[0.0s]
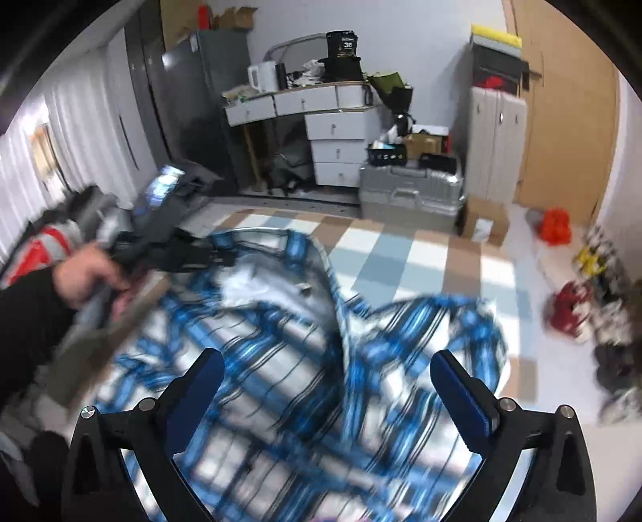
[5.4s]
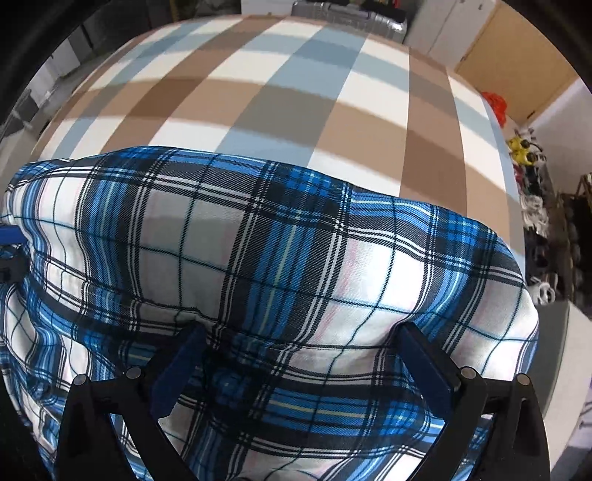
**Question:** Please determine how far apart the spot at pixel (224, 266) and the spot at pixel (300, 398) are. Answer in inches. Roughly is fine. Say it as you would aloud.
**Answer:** three inches

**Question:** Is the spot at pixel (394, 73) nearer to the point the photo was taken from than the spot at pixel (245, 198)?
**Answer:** no

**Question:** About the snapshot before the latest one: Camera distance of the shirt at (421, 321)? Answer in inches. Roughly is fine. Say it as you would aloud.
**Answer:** ten inches

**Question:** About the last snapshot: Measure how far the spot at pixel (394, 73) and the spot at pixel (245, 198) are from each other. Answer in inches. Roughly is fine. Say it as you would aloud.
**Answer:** ten inches

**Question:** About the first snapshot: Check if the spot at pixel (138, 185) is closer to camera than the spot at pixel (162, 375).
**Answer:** no

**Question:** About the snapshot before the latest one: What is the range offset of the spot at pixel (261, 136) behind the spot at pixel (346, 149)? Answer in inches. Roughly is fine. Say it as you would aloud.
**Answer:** eighteen inches

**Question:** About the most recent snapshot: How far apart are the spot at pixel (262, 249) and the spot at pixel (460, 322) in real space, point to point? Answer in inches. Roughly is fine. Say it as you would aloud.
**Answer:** four inches

